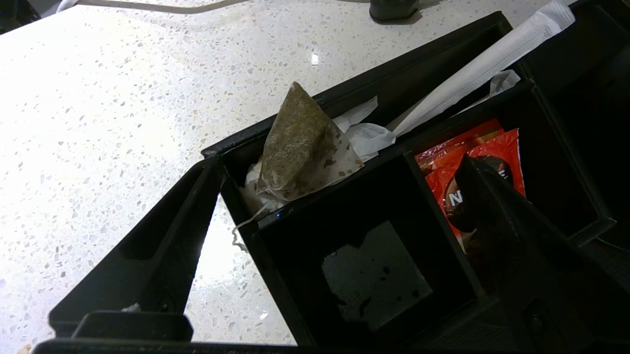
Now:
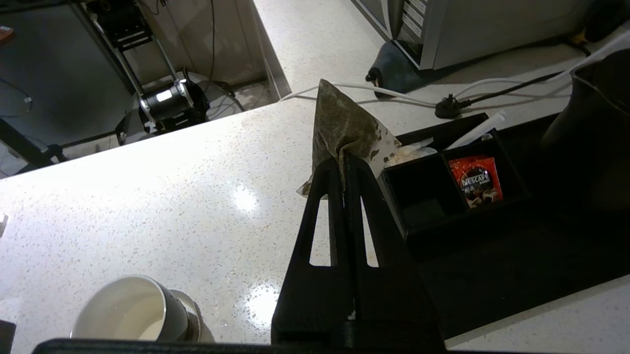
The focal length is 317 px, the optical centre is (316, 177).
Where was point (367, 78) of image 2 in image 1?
out of view
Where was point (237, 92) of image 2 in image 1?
out of view
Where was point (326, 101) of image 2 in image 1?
moved
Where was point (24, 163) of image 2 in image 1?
out of view
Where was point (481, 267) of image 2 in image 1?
out of view
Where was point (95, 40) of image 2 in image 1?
out of view
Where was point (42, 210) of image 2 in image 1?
out of view
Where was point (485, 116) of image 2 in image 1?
[504, 24]
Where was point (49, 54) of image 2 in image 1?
out of view
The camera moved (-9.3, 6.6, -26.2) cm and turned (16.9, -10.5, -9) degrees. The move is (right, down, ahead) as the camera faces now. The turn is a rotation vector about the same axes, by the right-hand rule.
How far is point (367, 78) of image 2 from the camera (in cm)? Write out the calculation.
In image 1: out of view, so can't triangulate
Estimated depth ≈ 59.4 cm
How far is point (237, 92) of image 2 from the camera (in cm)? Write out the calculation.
In image 1: out of view, so can't triangulate
Estimated depth ≈ 168.2 cm
